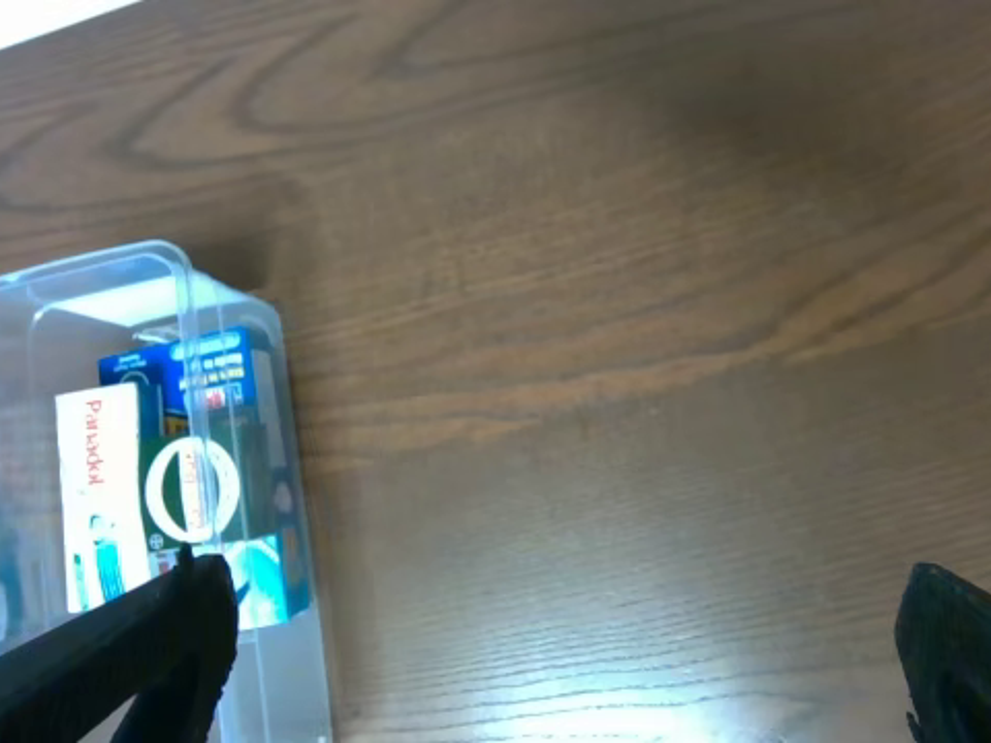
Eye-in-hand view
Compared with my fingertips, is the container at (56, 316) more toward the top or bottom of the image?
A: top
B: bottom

A

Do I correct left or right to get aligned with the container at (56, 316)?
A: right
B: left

B

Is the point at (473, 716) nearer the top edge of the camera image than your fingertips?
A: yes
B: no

B

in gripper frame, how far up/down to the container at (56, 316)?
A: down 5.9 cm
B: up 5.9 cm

A

